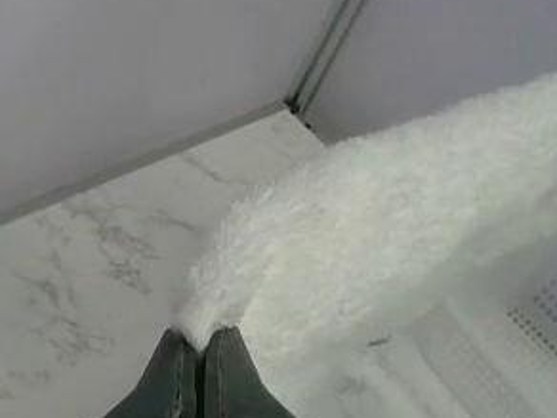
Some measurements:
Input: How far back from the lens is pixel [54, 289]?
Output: 68.0 cm
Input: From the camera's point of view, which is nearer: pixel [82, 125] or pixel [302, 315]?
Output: pixel [302, 315]
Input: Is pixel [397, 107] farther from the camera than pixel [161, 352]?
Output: yep
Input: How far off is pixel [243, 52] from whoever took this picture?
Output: 86.8 cm
